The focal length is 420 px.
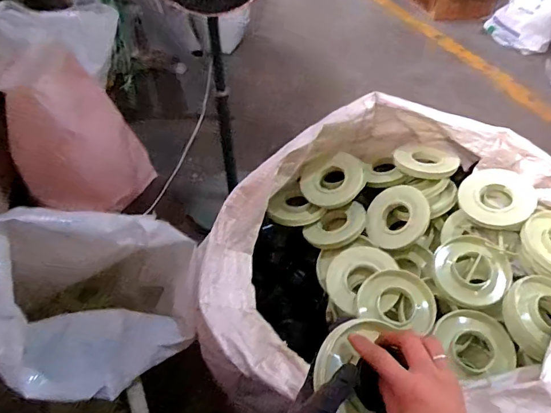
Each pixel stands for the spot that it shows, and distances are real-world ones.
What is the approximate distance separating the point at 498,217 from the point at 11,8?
4.662 ft

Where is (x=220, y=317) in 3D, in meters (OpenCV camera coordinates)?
(-0.085, 0.174, 0.664)

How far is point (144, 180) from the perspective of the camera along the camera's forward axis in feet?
4.77

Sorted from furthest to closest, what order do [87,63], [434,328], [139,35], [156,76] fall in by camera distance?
[156,76] > [139,35] > [87,63] > [434,328]

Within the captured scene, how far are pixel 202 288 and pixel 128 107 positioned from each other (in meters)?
1.28

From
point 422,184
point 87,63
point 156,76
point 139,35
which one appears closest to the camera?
point 422,184

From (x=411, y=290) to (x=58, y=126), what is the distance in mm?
915

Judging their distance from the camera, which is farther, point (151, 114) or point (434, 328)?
point (151, 114)

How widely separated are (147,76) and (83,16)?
18.48 inches

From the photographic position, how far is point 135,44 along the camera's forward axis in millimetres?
1602

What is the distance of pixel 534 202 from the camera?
72.3 cm

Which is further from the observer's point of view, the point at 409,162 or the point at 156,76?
the point at 156,76

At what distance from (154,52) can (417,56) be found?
153.3 cm

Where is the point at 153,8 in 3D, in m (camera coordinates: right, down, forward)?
(-0.445, -0.728, 1.571)

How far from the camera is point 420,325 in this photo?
68.0cm

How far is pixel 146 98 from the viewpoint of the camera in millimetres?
1765

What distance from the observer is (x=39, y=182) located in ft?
3.84

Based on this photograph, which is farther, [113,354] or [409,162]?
[409,162]

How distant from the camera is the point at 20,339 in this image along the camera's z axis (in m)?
0.69

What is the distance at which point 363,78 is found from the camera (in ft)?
7.43

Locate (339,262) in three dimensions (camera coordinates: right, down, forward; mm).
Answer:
(117, 102, 758)

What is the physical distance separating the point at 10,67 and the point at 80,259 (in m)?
0.47

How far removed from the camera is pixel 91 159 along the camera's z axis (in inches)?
48.22
